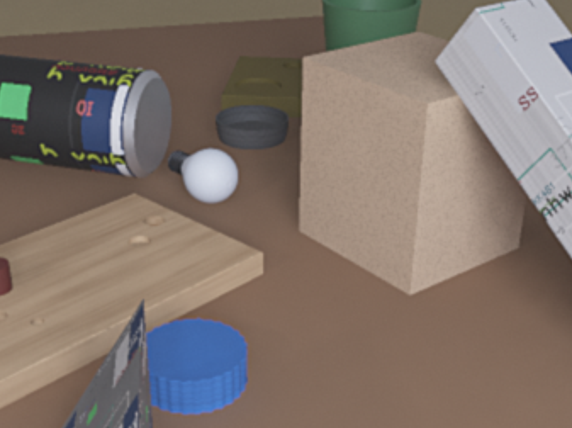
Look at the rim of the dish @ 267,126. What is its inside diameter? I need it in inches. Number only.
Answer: 1.9
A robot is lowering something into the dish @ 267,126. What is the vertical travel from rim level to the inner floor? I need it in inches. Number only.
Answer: 0.4
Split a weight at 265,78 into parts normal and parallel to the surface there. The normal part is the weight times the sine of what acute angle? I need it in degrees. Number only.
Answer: 84
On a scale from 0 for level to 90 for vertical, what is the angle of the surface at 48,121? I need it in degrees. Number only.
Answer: 77
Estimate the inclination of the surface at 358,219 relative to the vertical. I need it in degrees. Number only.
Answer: 0
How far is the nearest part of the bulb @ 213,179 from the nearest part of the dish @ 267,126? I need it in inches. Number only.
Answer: 2.4
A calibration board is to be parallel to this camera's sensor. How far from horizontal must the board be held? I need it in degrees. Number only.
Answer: 64
